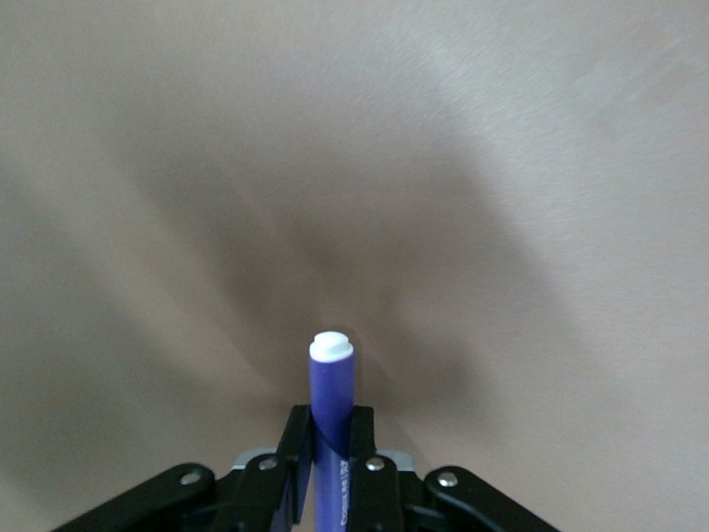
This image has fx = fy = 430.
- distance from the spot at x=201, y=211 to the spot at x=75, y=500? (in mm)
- 162 millimeters
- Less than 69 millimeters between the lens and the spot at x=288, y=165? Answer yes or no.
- no
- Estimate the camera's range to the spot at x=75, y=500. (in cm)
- 21 centimeters
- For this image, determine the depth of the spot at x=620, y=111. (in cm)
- 13 centimeters
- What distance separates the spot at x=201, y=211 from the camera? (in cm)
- 16 centimeters
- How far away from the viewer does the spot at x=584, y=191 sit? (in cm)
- 14 centimeters
